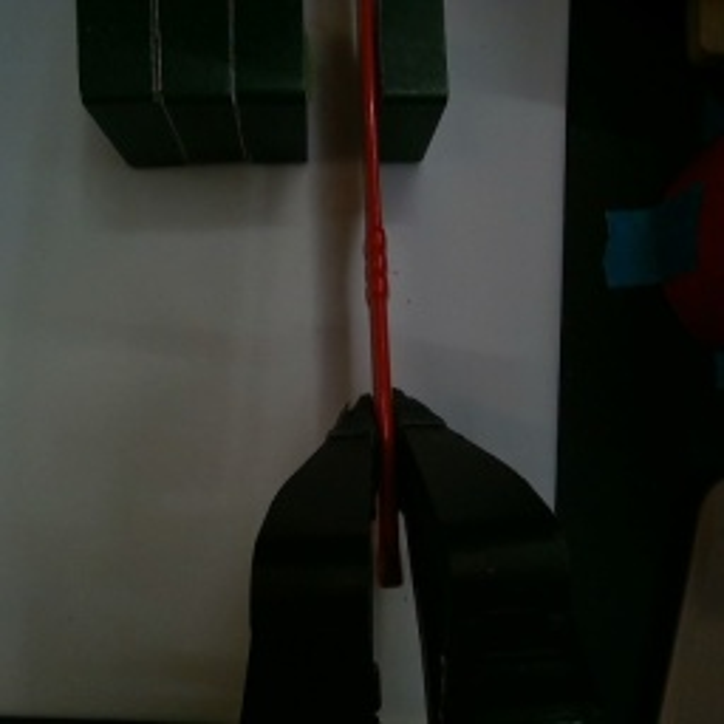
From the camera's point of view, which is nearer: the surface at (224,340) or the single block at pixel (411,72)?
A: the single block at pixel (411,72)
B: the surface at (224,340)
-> A
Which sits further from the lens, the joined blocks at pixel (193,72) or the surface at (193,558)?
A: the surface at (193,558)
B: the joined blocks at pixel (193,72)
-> A
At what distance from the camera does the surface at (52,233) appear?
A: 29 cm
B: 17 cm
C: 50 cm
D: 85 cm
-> B
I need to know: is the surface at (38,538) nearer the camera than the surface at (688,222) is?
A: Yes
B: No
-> A
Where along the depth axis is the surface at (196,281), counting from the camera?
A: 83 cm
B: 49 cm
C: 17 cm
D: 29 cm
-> C
